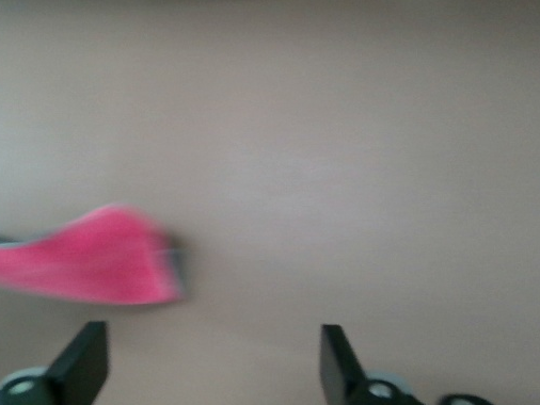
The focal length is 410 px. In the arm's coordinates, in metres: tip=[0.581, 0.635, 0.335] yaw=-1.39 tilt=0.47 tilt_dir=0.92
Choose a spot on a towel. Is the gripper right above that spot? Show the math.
Towel: pixel (93, 255)
Going straight down, the gripper lands at: (330, 299)
Error right in the picture ≈ -0.233 m
Error up in the picture ≈ 0.052 m
Picture right, in the arm's axes = (cos(yaw), sin(yaw)) = (cos(-1.39), sin(-1.39)) = (0.180, -0.984)
Picture up, in the arm's axes = (-sin(yaw), cos(yaw)) = (0.984, 0.180)
Move = error right · picture right + error up · picture up = -0.233 · (0.180, -0.984) + 0.052 · (0.984, 0.180) = (0.009, 0.239) m
New position = tip + move = (0.581, 0.635) + (0.009, 0.239) = (0.590, 0.874) m
Length of the move = √(0.009² + 0.239²) = 0.239 m
Lined up (within 0.02 m)? 0.239 ≥ 0.02, so no
